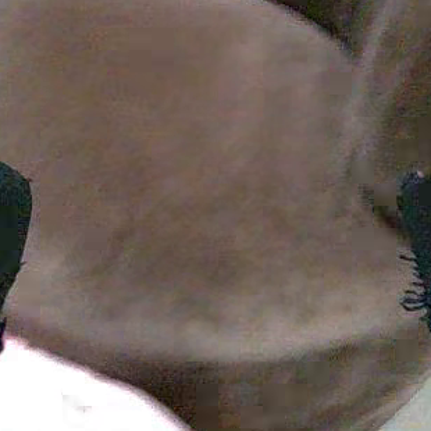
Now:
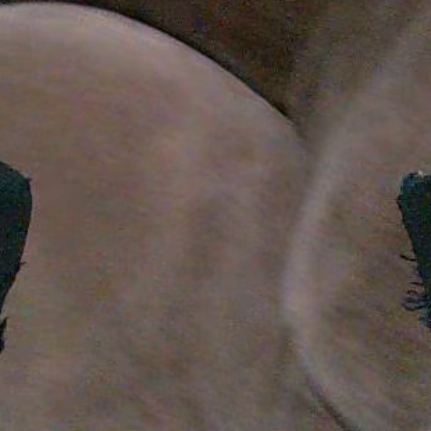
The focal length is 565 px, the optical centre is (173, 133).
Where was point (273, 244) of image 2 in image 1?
[329, 116]
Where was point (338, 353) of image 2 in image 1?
[389, 154]
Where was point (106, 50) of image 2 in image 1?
out of view
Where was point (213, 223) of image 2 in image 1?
[278, 102]
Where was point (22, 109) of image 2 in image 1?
[112, 28]
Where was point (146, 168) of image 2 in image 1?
[220, 66]
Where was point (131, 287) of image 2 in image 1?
[218, 139]
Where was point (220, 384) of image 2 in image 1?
[295, 200]
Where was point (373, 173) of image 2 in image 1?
[411, 7]
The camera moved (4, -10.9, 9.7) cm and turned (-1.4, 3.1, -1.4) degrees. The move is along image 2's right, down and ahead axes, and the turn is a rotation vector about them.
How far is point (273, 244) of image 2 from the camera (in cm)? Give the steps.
Match in image 1: (329, 116)
Lens distortion: small
Corrected for the turn = (329, 116) rotated by (1.4, -3.1, 1.4) degrees = (297, 106)
Disparity in y = 106 - 244 = -138 px
Pixels from centre = 106 - 133 = -27 px
Depth = (focal length × move down - pixels from centre × move ahead) / disparity = (565 × (-10.9) - (-27) × 9.7) / (-138) = (-6158.5 - (-261.9)) / (-138) = -5896.6 / (-138) = 42.7 cm
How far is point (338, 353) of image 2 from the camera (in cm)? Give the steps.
Match in image 1: (389, 154)
Lens distortion: small
Corrected for the turn = (389, 154) rotated by (1.4, -3.1, 1.4) degrees = (354, 145)
Disparity in y = 145 - 353 = -208 px
Pixels from centre = 145 - 133 = 12 px
Depth = (focal length × move down - pixels from centre × move ahead) / disparity = (565 × (-10.9) - 12 × 9.7) / (-208) = (-6158.5 - 116.4) / (-208) = -6274.9 / (-208) = 30.2 cm
